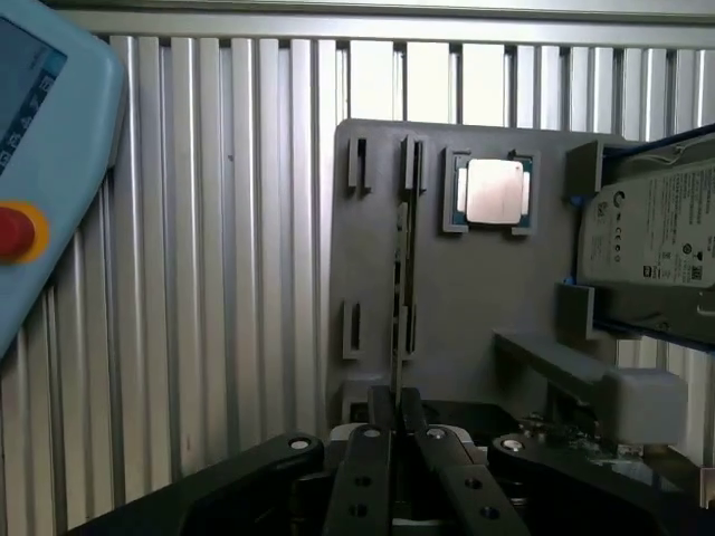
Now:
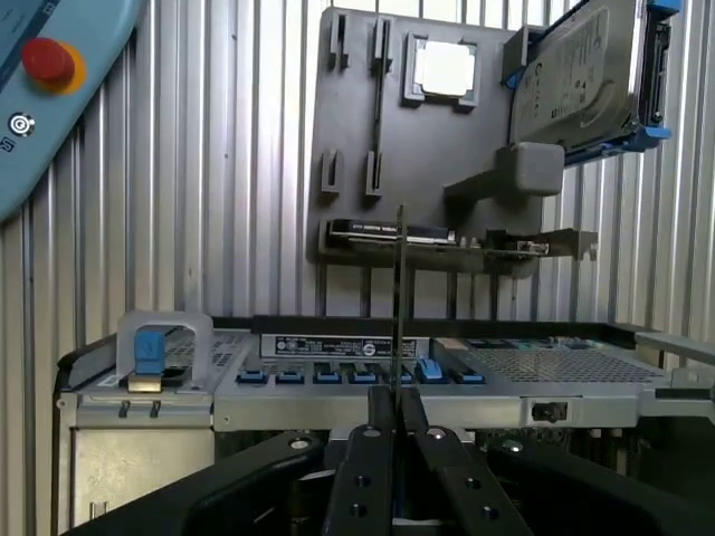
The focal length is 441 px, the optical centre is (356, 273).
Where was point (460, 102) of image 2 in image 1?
[514, 231]
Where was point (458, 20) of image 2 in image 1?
[506, 123]
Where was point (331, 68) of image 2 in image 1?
[349, 195]
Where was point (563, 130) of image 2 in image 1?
[665, 303]
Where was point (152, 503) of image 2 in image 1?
on the gripper
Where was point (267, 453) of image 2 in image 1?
on the gripper
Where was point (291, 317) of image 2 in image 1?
hidden
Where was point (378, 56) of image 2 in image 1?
[409, 183]
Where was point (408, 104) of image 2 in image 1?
[447, 235]
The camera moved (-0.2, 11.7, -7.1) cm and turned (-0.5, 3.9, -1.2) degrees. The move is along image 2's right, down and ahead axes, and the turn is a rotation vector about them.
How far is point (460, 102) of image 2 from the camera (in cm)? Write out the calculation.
Same point in image 1: (514, 231)
Lens distortion: small
Corrected for the turn = (514, 231) rotated by (0.5, -3.9, 1.2) degrees = (482, 231)
Disparity in y = 231 − 102 = 129 px
Pixels from centre = 231 − 273 = -42 px
Depth = (focal length × move down − pixels from centre × move ahead) / disparity = (441 × 11.7 − (-42) × (-7.1)) / 129 = (5159.7 − 298.2) / 129 = 4861.5 / 129 = 37.7 cm
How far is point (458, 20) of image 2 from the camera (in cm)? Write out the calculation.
Same point in image 1: (506, 123)
Lens distortion: small
Corrected for the turn = (506, 123) rotated by (0.5, -3.9, 1.2) degrees = (477, 125)
Disparity in y = 125 − 20 = 105 px
Pixels from centre = 125 − 273 = -148 px
Depth = (focal length × move down − pixels from centre × move ahead) / disparity = (441 × 11.7 − (-148) × (-7.1)) / 105 = (5159.7 − 1050.8) / 105 = 4108.9 / 105 = 39.1 cm
